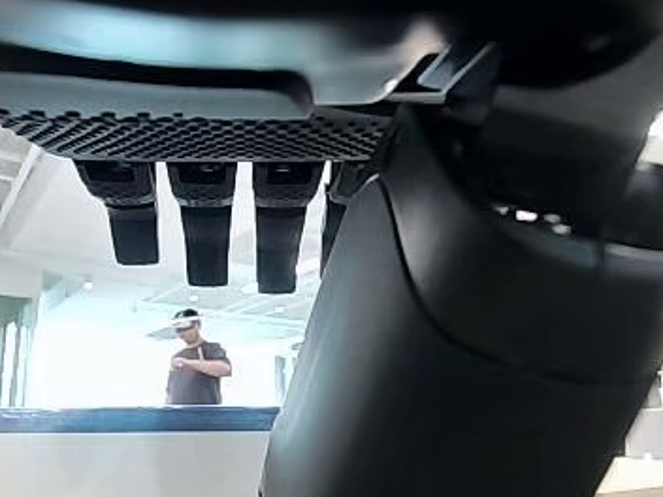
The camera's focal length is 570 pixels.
Q1. From the camera, how far is the spot at pixel column 522, row 168?
A: 3.8 centimetres
B: 5.8 centimetres
A1. B

Q2. If I'm looking through this camera, how far away is the spot at pixel column 411, row 486?
A: 9.6 centimetres
B: 6.4 centimetres
A2. B

Q3. What depth does the camera see the spot at pixel column 426, row 390 at?
A: 6.2 centimetres
B: 19.7 centimetres
C: 11.0 centimetres
D: 35.3 centimetres
A3. A

